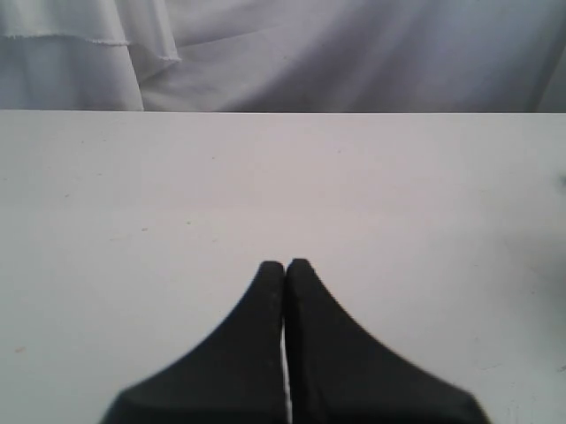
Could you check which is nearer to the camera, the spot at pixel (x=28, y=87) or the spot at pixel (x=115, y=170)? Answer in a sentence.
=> Out of the spot at pixel (x=28, y=87) and the spot at pixel (x=115, y=170), closest to the camera is the spot at pixel (x=115, y=170).
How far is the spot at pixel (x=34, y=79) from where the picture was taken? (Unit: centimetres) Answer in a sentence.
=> The range from the camera to the spot at pixel (x=34, y=79) is 79.3 cm.
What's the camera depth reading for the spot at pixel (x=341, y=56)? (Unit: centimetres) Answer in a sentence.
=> The spot at pixel (x=341, y=56) appears at a camera distance of 83.6 cm.
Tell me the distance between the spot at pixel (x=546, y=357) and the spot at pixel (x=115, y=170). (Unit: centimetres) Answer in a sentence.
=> Between the spot at pixel (x=546, y=357) and the spot at pixel (x=115, y=170), the distance is 46.3 cm.
